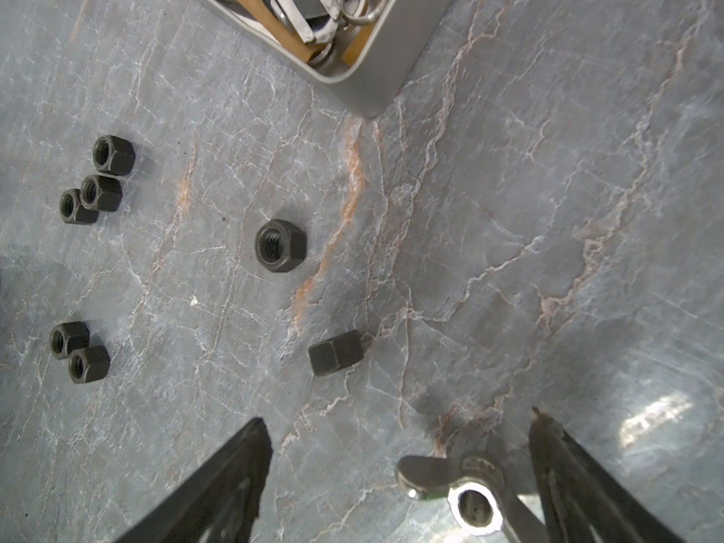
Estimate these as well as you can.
How far is the wing nut seen at (465, 484) away from the spot at (339, 46)?
17.0 centimeters.
Hey, which is nearer the camera, the wing nut seen at (465, 484) or the spot at (325, 458)?
The wing nut seen at (465, 484).
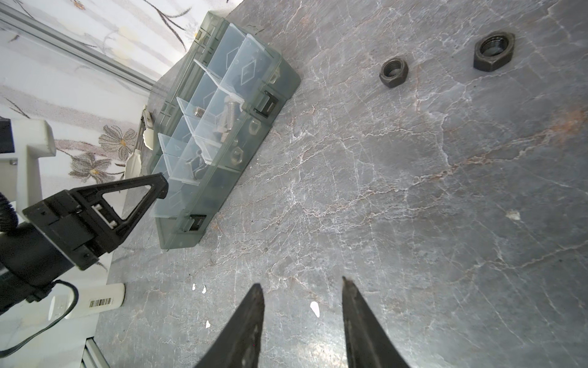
How far is the spot at (107, 241) away from the spot at (104, 78)?
68.6 centimeters.
Hey, which is nearer the camera, the spot at (107, 241) or the worktop seen at (414, 223)?
The worktop seen at (414, 223).
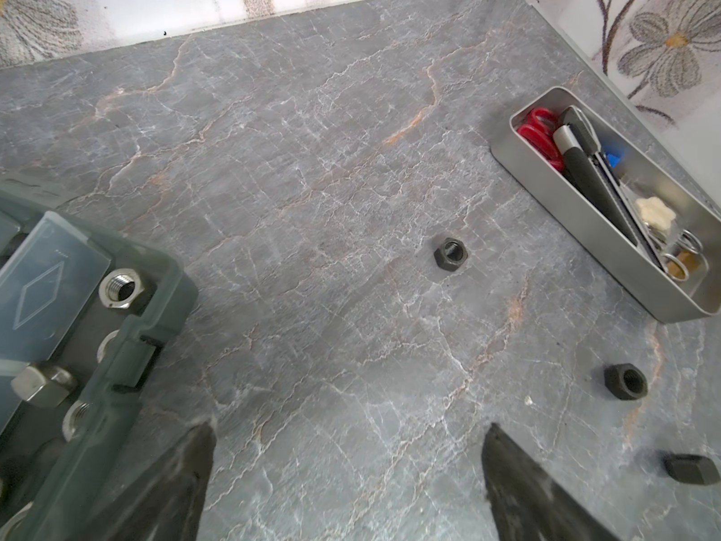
How far is the silver screw seen at (43, 383) away from the box seen at (166, 300)?
7.2 centimeters.
Hey, which is nearer the camera, the box seen at (166, 300) or the narrow metal tray seen at (564, 216)?
The box.
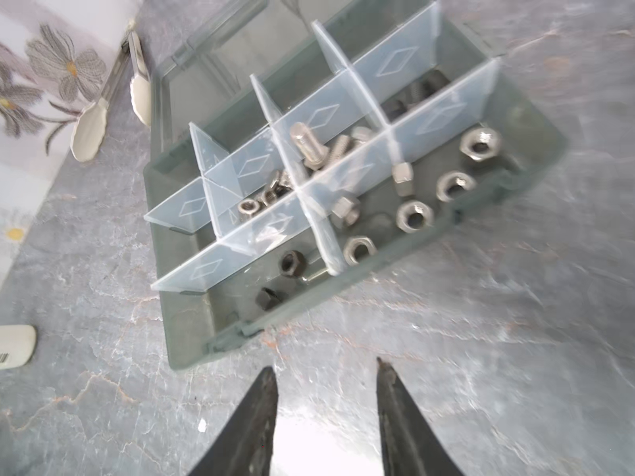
How far is the spot at (578, 92) away from the spot at (613, 274)?
12.2 centimeters.
Hey, which is nearer the camera, the spot at (309, 457) or the spot at (613, 274)?
The spot at (613, 274).
